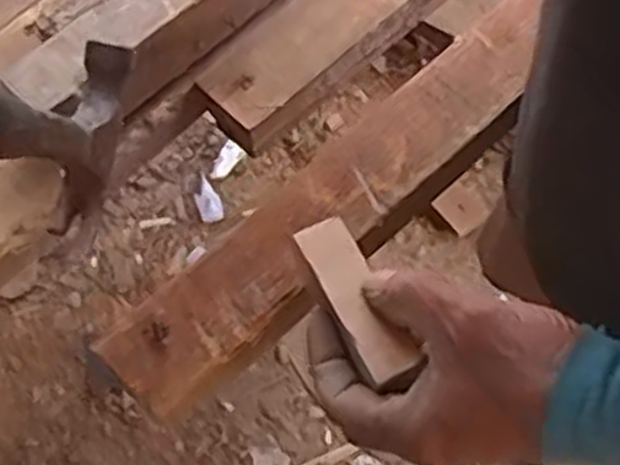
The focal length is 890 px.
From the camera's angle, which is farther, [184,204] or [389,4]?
[184,204]

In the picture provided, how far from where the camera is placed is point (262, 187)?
1.439 m

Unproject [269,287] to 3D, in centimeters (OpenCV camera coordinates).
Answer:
(-2.2, 3.0, 48.4)

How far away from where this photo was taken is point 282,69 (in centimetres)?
57.4

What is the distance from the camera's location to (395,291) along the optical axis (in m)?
0.401

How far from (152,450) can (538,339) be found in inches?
38.53

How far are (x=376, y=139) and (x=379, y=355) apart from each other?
162 millimetres

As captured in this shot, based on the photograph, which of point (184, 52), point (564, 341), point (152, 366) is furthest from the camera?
point (184, 52)

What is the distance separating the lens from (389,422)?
1.292ft

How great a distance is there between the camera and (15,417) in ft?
4.154

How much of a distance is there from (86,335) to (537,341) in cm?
105.1

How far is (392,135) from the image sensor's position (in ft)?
1.726

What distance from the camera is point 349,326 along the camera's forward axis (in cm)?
41.9

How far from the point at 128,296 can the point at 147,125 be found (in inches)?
32.51

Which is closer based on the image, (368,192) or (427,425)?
(427,425)

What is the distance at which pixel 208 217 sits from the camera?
141.1 cm

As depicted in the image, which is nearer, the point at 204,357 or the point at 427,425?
the point at 427,425

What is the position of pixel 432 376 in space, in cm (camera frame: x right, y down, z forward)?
(5.2, 6.1, 38.2)

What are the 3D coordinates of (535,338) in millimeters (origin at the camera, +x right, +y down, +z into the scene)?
(93, 43, 372)

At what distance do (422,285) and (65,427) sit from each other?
3.246 ft

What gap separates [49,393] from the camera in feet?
4.211

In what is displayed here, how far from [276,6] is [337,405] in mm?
294

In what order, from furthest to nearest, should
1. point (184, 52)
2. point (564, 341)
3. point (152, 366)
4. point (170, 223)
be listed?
point (170, 223), point (184, 52), point (152, 366), point (564, 341)
